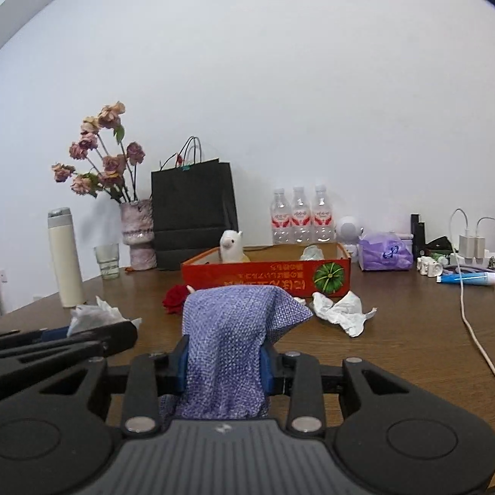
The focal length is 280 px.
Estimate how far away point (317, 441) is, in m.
0.050
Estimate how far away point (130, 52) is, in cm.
85.1
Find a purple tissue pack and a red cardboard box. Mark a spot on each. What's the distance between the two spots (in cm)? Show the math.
Purple tissue pack: at (381, 249), depth ≈ 61.4 cm
Red cardboard box: at (273, 265), depth ≈ 49.8 cm
Difference in the image plane ≈ 29.9 cm
Depth difference = 61.4 - 49.8 = 11.6 cm
Distance = √(difference in the image plane² + depth difference²) = √(29.9² + 11.6²) = 32.1 cm
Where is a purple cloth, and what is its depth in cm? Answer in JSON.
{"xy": [229, 322], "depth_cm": 13.0}
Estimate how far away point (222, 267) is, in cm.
52.7
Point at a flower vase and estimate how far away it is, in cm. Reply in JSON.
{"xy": [136, 213], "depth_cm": 87.7}
